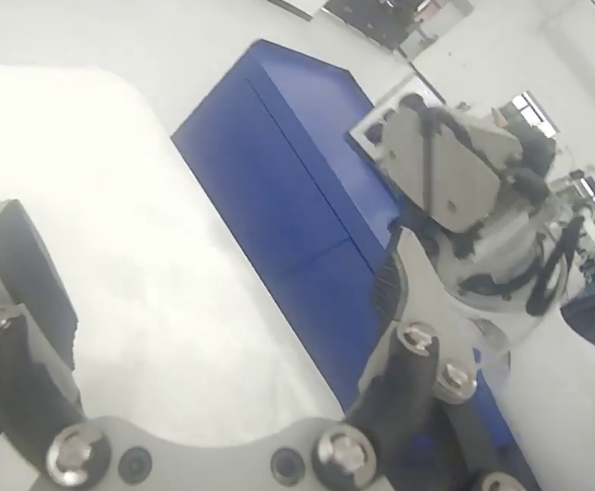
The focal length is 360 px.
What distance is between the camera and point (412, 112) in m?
0.161

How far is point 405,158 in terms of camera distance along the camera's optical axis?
0.581 feet

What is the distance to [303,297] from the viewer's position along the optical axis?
565 millimetres

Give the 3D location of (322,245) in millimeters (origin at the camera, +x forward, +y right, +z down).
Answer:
(540, 35, 0)

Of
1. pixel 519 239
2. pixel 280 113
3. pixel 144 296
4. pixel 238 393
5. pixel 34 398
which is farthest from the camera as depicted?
pixel 280 113

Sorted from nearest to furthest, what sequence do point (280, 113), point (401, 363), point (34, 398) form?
point (34, 398) < point (401, 363) < point (280, 113)

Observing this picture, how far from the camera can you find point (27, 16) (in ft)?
4.075

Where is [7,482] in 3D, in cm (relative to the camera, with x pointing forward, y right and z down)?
(20.3, -18.5, 15.7)

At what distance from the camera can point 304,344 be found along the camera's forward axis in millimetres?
577

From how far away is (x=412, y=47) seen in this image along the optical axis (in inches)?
240.73

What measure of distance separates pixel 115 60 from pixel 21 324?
193.1 cm

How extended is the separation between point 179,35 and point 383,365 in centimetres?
261.4

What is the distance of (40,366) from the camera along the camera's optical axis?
0.064 m

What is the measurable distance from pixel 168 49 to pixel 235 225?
1904 millimetres

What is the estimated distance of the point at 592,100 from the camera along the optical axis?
5.555 m

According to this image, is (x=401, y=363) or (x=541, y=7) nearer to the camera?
(x=401, y=363)

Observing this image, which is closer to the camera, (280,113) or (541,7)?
(280,113)

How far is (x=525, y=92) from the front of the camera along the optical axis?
19.048 ft

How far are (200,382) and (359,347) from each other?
10.47 inches

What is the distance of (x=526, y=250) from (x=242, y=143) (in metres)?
0.409

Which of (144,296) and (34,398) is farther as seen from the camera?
(144,296)

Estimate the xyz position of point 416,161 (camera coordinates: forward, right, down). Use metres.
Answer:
(0.172, 0.052, -0.038)

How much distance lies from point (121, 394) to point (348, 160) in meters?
0.460
